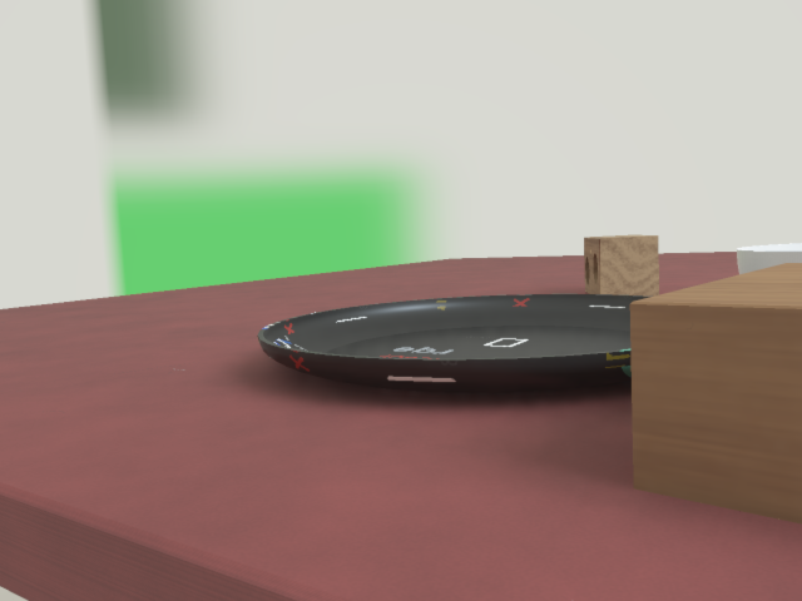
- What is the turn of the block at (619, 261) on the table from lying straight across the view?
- 83 degrees
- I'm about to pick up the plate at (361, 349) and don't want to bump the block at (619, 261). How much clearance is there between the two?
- 12.5 centimetres
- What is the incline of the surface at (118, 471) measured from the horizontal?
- 0 degrees
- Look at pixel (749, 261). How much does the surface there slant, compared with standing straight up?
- 4 degrees
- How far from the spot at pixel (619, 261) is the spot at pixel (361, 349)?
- 26.2 centimetres
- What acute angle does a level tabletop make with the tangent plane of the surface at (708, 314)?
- 90 degrees
